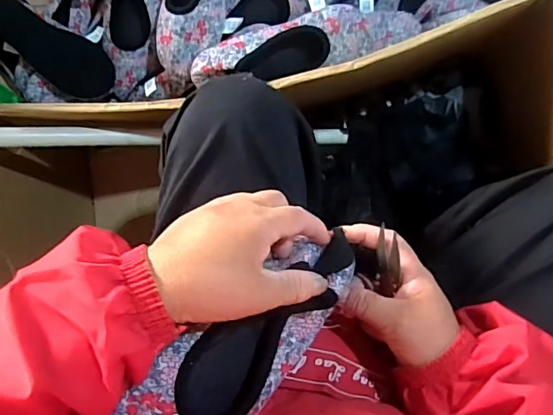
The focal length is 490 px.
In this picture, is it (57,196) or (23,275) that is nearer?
(23,275)

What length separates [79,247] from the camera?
0.912ft

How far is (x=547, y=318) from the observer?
45.1cm

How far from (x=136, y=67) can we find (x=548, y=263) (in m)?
0.622

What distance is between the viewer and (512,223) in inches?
19.63

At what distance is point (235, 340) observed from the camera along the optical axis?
36.9 cm

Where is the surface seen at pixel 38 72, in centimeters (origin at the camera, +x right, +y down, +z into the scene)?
(-38.8, -21.7, 77.9)

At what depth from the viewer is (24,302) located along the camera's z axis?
0.272 m

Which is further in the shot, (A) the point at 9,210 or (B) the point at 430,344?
(A) the point at 9,210

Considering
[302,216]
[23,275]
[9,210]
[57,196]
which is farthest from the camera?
[57,196]

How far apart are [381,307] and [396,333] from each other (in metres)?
0.022

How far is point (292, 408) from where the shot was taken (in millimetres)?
385

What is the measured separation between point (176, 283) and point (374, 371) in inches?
8.59

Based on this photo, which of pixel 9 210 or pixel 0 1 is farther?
pixel 0 1

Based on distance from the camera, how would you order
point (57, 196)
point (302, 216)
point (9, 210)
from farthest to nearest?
point (57, 196), point (9, 210), point (302, 216)

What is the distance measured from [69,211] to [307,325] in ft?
1.824

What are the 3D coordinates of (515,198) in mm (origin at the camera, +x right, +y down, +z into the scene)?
(244, -8, 518)

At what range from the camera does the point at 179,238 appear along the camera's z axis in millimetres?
308

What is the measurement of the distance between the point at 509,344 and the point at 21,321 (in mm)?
327

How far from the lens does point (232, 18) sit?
71.0 cm

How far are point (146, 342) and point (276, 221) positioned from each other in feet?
0.374

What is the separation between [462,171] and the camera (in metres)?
0.762

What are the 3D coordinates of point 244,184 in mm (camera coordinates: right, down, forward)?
(-27, -18, 398)
